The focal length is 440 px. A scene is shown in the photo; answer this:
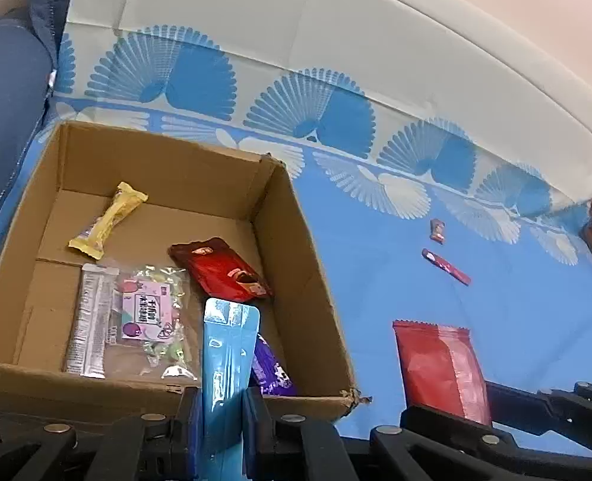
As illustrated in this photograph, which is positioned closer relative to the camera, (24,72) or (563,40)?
(24,72)

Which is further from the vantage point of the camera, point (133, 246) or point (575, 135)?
point (575, 135)

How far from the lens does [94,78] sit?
2.258 ft

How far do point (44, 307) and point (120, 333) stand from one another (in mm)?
86

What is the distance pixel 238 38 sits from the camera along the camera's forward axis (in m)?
0.747

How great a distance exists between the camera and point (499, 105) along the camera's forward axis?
954 millimetres

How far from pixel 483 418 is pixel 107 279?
0.380 m

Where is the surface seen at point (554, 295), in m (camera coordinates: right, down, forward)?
(0.599, 0.105, 0.883)

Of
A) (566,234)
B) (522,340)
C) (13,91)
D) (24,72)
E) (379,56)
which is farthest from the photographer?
(566,234)

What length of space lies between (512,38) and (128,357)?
1026 millimetres

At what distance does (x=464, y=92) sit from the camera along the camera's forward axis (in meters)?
0.918

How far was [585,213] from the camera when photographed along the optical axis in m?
1.210

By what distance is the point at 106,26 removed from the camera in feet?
2.143

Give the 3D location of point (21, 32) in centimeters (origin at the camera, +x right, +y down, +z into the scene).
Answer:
(-44.7, -37.7, 59.2)

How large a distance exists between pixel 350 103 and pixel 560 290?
643mm

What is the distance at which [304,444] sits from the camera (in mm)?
87

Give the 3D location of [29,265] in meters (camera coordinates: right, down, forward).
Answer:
(-0.264, 0.020, 0.384)

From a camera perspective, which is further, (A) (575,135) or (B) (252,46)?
(A) (575,135)

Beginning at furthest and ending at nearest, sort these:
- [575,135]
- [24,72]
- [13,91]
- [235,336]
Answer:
[575,135], [24,72], [13,91], [235,336]

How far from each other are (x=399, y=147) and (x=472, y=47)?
0.966 ft

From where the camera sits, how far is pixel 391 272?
70.1 centimetres

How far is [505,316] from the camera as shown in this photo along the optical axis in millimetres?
740

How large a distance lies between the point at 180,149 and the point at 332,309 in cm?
27.9
